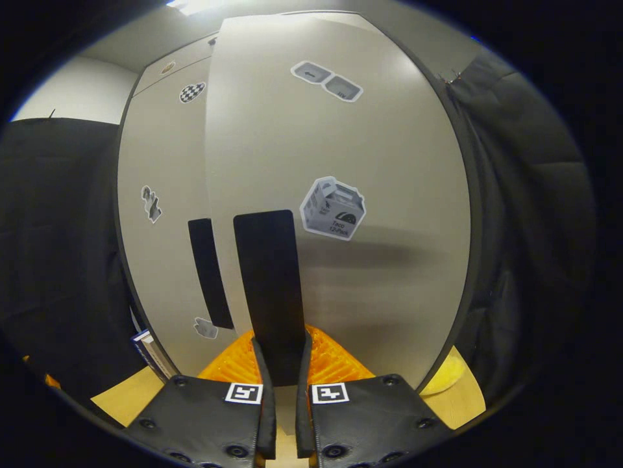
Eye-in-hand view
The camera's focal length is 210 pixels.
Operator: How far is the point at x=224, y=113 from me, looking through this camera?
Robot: 13.6cm
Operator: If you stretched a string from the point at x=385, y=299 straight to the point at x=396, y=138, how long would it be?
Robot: 13.6cm
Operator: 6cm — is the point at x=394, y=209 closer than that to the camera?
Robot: nope
